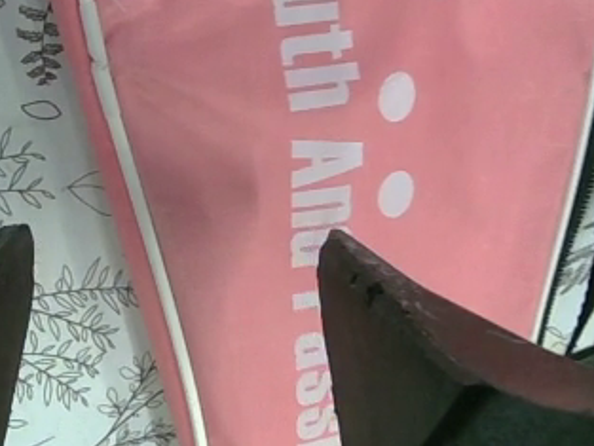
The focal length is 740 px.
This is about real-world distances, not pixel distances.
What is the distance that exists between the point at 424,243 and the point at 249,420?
63mm

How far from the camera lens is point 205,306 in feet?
0.59

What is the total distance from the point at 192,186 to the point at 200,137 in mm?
12

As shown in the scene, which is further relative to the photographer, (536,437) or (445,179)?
(445,179)

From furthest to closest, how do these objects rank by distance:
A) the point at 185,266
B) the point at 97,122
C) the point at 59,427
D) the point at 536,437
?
the point at 59,427 → the point at 185,266 → the point at 97,122 → the point at 536,437

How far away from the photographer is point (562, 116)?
21.3 cm

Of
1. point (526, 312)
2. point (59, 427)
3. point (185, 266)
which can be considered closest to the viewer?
point (185, 266)

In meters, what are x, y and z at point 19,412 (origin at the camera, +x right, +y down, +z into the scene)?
(-0.072, 0.050, 0.190)

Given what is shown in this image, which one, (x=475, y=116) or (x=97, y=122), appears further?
(x=475, y=116)

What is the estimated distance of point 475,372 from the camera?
8.4 cm

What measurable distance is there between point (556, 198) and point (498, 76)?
0.05 metres

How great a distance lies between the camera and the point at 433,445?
0.286ft

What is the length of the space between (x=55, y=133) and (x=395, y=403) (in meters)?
0.11

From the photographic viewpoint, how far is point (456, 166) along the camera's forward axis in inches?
7.73

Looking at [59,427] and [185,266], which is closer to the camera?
[185,266]

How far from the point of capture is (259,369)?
0.19m

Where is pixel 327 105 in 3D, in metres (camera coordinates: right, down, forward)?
(0.007, -0.027, 0.171)

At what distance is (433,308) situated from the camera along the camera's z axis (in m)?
0.11

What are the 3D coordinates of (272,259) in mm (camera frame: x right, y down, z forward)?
(-6, 8, 179)

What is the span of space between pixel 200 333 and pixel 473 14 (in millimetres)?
102

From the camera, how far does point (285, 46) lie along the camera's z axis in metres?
0.16

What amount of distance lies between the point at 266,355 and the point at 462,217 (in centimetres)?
6.3

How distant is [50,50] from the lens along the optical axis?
16.2 centimetres
